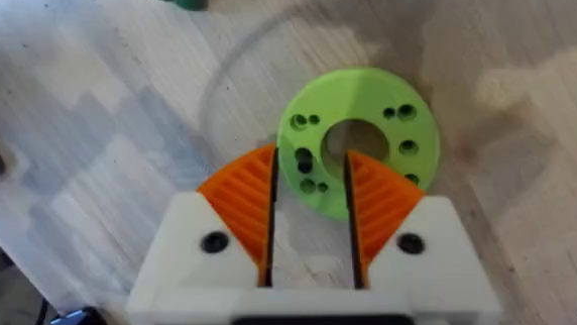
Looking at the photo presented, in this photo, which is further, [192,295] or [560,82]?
[560,82]

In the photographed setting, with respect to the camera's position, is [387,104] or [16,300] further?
[16,300]

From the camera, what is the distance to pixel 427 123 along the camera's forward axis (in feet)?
0.63

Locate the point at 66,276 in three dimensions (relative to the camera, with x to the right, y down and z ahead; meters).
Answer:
(-0.187, 0.096, 0.321)

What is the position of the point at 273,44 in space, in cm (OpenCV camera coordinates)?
(-0.8, -6.7, 20.8)

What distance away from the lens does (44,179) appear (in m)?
0.29

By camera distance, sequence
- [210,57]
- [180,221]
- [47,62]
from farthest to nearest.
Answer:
1. [47,62]
2. [210,57]
3. [180,221]

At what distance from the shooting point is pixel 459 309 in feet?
0.39

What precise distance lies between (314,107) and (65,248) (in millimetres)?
248

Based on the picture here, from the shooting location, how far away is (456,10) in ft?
0.59

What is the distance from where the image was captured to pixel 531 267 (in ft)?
0.72

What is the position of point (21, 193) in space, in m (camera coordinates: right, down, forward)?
(-0.209, 0.024, 0.299)

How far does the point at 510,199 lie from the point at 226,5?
0.640 ft

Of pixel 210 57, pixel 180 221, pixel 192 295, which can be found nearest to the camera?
pixel 192 295

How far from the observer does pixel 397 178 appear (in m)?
0.17

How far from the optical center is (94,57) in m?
0.24

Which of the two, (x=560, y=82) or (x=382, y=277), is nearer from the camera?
(x=382, y=277)

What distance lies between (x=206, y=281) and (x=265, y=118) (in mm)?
121

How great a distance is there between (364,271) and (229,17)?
155 millimetres

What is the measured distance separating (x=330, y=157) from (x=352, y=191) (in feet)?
0.14

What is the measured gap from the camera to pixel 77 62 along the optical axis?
243mm

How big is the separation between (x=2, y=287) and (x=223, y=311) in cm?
108.6

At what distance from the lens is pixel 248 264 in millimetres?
134
